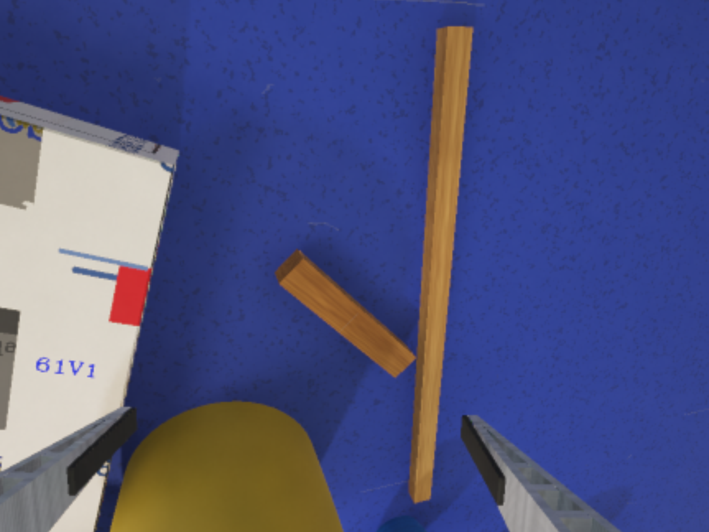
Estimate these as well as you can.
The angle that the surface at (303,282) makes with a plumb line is 90 degrees.
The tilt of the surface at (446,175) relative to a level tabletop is 1 degree.
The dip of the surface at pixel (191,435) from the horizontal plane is 88 degrees.
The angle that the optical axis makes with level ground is 63 degrees.
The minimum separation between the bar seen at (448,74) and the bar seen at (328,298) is 0.8 cm.
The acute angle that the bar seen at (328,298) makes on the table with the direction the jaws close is 45 degrees.
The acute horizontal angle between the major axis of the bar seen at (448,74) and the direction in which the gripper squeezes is 87 degrees.
